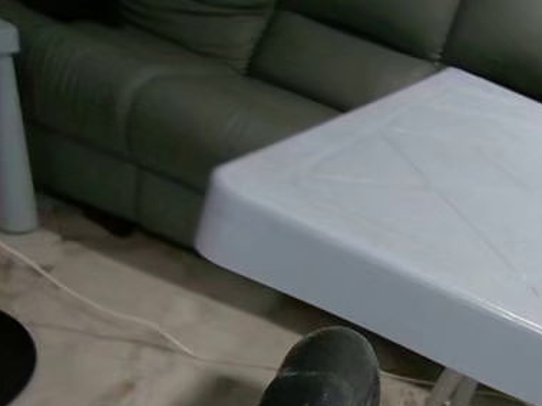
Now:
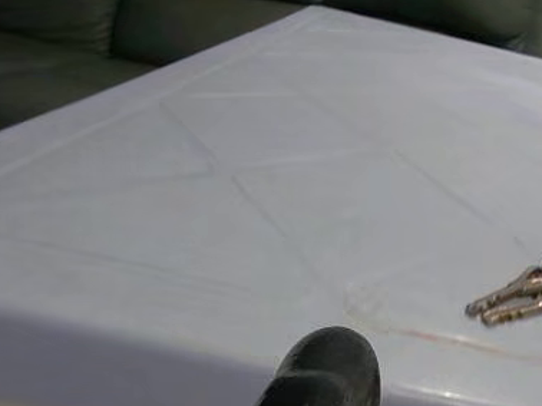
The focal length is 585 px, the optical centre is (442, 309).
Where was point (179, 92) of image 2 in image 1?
[384, 125]
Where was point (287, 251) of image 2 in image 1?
[488, 249]
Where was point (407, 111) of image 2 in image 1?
[541, 169]
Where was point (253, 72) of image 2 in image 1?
[426, 117]
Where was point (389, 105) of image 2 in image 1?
[527, 162]
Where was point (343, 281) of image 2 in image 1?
[526, 276]
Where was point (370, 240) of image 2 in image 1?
[537, 254]
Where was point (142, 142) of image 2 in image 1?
[376, 157]
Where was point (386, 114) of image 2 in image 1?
[527, 168]
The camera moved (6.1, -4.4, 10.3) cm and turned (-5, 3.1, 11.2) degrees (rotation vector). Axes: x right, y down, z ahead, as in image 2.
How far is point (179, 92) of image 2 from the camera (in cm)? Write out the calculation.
In image 1: (384, 125)
Lens distortion: small
Corrected for the turn = (384, 125) rotated by (5, -3.1, -11.2) degrees = (308, 84)
Disparity in x = 308 − 179 = 129 px
Pixels from centre = 308 − 442 = -134 px
Depth = (focal length × move right − pixels from centre × move ahead) ÷ disparity = (585 × 6.1 − (-134) × 10.3) ÷ 129 = (3568.5 − (-1380.2)) ÷ 129 = 4948.7 ÷ 129 = 38.4 cm
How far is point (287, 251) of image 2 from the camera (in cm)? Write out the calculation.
In image 1: (488, 249)
Lens distortion: small
Corrected for the turn = (488, 249) rotated by (5, -3.1, -11.2) degrees = (439, 192)
Disparity in x = 439 − 287 = 152 px
Pixels from centre = 439 − 442 = -3 px
Depth = (focal length × move right − pixels from centre × move ahead) ÷ disparity = (585 × 6.1 − (-3) × 10.3) ÷ 152 = (3568.5 − (-30.9)) ÷ 152 = 3599.4 ÷ 152 = 23.7 cm
